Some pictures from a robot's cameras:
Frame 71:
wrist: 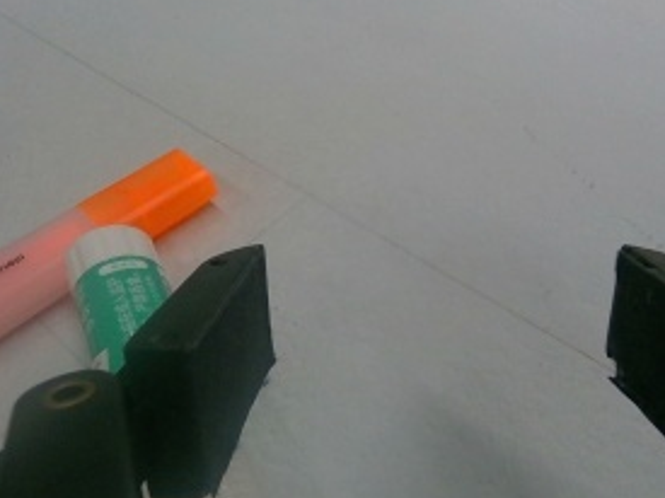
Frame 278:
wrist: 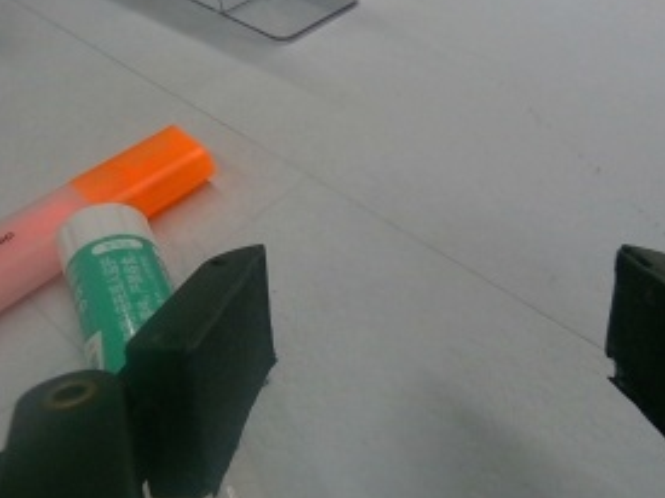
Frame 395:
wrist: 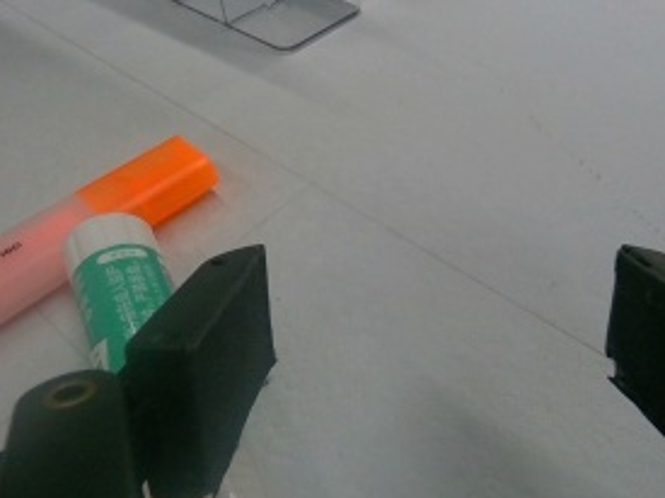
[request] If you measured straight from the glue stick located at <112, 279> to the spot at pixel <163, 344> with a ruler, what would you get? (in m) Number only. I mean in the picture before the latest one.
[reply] 0.08
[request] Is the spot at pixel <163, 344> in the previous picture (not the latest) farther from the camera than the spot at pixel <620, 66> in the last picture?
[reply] no
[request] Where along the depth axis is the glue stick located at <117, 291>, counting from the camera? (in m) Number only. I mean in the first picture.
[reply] 0.14
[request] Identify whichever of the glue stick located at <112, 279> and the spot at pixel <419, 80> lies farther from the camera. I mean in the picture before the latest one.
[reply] spot at pixel <419, 80>
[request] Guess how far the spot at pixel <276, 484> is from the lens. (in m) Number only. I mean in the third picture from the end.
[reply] 0.13
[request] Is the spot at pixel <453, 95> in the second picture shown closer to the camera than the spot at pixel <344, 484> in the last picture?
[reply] no
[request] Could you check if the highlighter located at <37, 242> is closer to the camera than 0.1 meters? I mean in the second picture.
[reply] no
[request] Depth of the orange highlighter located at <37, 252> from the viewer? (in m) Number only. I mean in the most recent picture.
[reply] 0.16
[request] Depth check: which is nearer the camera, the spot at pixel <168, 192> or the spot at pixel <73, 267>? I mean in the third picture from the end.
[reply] spot at pixel <73, 267>
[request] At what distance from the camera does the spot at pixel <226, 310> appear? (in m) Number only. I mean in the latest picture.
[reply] 0.08
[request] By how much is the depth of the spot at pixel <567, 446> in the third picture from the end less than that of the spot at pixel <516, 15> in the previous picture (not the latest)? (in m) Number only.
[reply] 0.13
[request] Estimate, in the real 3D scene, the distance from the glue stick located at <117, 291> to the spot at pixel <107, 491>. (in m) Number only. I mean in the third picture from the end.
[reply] 0.10
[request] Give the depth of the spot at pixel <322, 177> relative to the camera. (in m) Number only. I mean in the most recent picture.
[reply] 0.20
